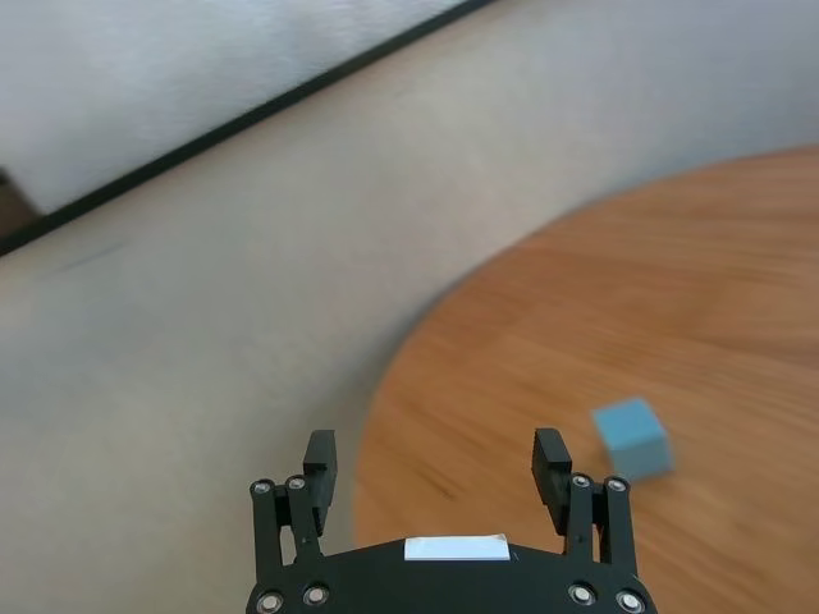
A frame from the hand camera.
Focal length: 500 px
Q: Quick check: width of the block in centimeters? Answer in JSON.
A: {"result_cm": 3.1}
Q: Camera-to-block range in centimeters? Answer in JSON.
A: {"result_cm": 27.2}
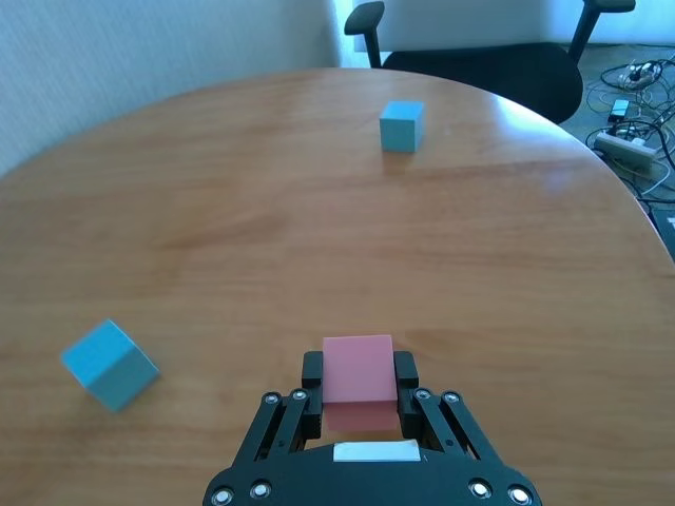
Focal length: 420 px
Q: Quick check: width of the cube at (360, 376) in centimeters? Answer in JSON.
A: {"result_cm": 2.8}
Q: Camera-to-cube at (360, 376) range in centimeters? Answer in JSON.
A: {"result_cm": 16.3}
